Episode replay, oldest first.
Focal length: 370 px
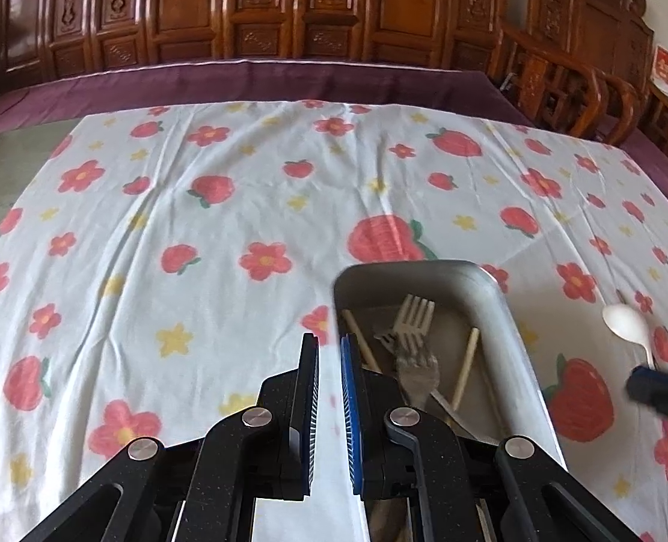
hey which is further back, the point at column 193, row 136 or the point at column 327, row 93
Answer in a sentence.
From the camera's viewpoint, the farther of the point at column 193, row 136 and the point at column 327, row 93 is the point at column 327, row 93.
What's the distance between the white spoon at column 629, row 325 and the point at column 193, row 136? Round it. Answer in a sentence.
Between the white spoon at column 629, row 325 and the point at column 193, row 136, the distance is 56cm.
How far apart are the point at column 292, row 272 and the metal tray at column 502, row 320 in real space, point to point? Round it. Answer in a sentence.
The metal tray at column 502, row 320 lies at a distance from the point at column 292, row 272 of about 17cm.
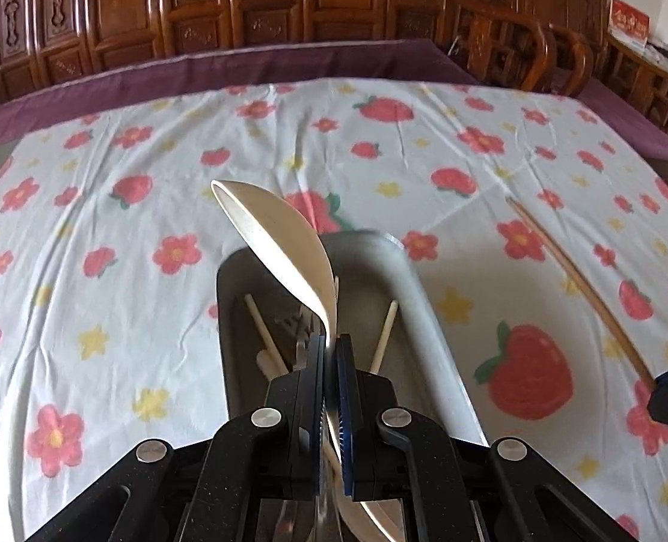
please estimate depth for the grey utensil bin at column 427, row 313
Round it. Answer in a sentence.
Along the camera's viewing axis, the grey utensil bin at column 427, row 313 is 21cm out.
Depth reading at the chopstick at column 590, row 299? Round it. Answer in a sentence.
The depth of the chopstick at column 590, row 299 is 29cm.
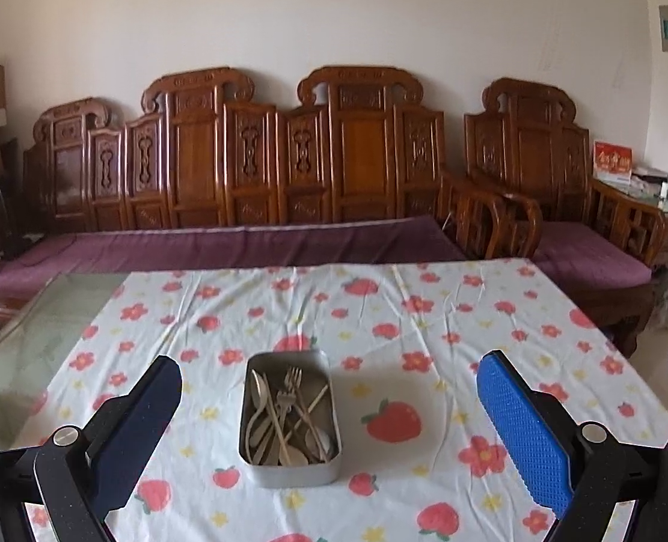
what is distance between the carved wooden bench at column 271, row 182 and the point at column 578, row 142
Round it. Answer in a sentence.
The vector from the carved wooden bench at column 271, row 182 to the point at column 578, row 142 has a length of 149cm.
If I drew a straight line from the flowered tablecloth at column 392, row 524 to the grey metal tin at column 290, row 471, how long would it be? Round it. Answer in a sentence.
Going straight from the flowered tablecloth at column 392, row 524 to the grey metal tin at column 290, row 471 covers 13cm.
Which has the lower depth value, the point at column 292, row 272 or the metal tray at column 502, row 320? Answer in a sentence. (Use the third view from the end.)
When the point at column 292, row 272 and the metal tray at column 502, row 320 are compared by distance to the camera, the closer is the metal tray at column 502, row 320.
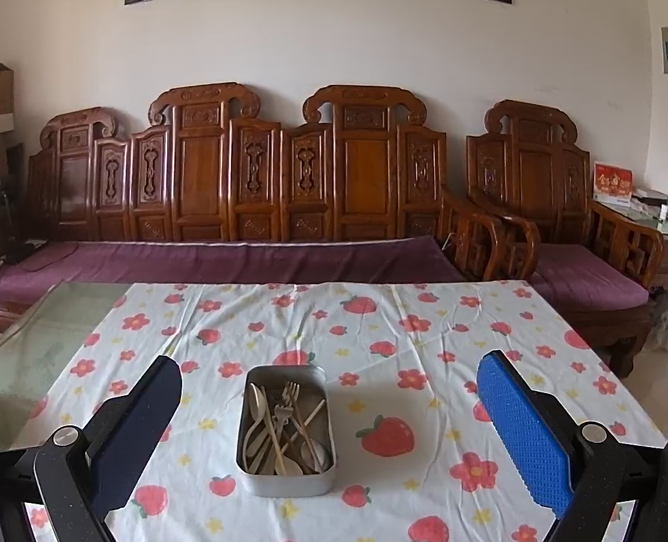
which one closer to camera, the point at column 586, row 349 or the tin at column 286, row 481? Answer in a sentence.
Checking the point at column 586, row 349 against the tin at column 286, row 481, the one with less depth is the tin at column 286, row 481.
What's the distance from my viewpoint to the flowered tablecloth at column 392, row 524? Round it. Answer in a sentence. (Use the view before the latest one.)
Relative to the camera, the flowered tablecloth at column 392, row 524 sits at a depth of 35cm.
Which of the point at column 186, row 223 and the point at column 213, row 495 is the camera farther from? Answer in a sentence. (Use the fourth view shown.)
Checking the point at column 186, row 223 against the point at column 213, row 495, the farther from the camera turns out to be the point at column 186, row 223.
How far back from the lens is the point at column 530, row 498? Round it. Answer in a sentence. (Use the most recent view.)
The camera sees the point at column 530, row 498 at a depth of 37cm.
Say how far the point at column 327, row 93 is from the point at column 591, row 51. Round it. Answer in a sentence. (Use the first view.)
In the real scene, the point at column 327, row 93 and the point at column 591, row 51 are separated by 112cm, point to point.
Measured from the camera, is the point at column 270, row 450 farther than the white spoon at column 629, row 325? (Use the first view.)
no
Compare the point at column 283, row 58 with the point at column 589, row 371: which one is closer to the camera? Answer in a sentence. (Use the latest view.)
Between the point at column 283, row 58 and the point at column 589, row 371, the one more in the foreground is the point at column 589, row 371.
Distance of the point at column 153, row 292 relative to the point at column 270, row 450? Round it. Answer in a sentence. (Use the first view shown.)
The estimated distance from the point at column 153, row 292 to the point at column 270, row 450 is 25cm.
